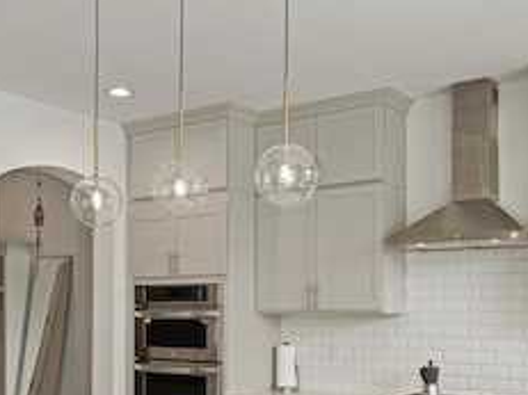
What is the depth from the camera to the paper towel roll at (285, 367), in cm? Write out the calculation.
Edge pixels: (285, 341), (285, 394)
Real size parallel to the image plane: about 35.0 cm
Size in the image = 394 - 341 = 53 px
Focal length: about 770 px
Depth = focal length * real size / size in the image = 770 * 35.0 / 53 = 508.5 cm
